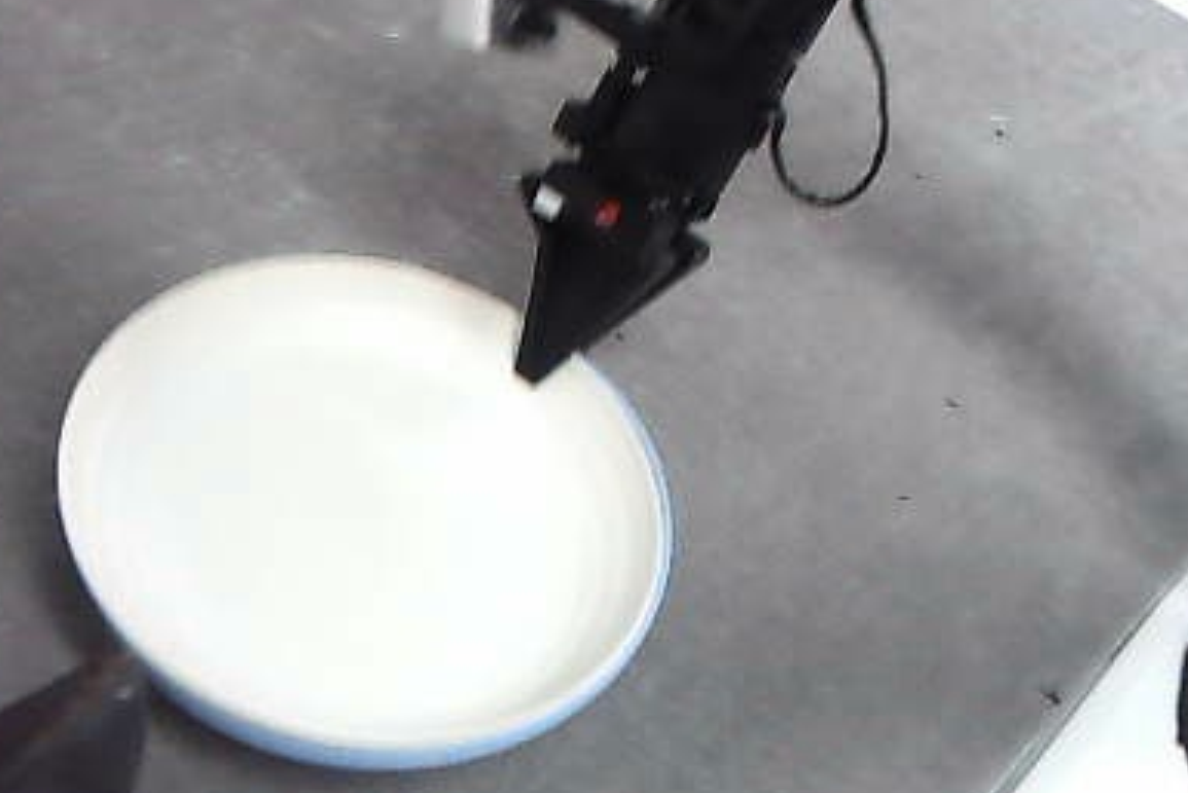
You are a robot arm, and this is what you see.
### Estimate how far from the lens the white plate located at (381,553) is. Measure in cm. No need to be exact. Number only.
51

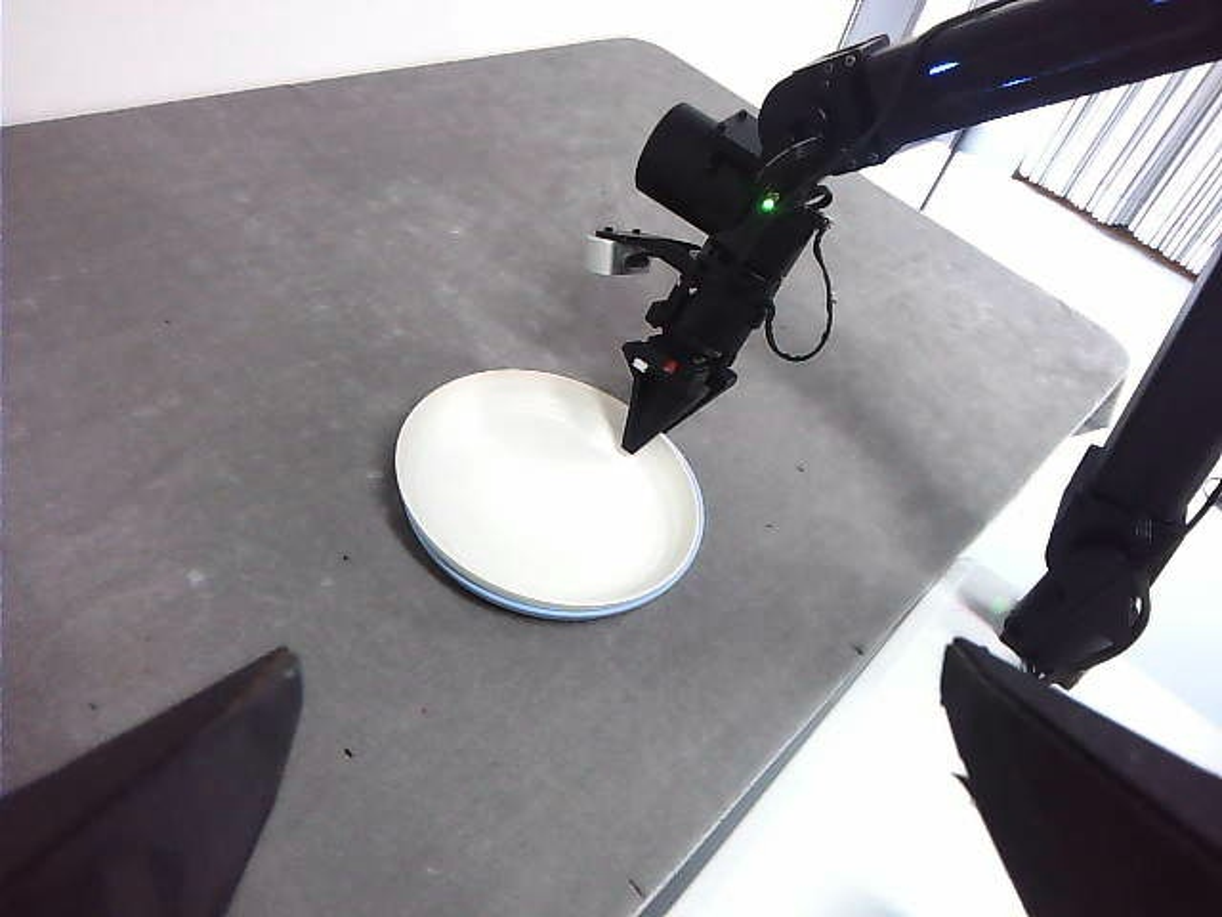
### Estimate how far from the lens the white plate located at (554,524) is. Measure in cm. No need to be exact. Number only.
57

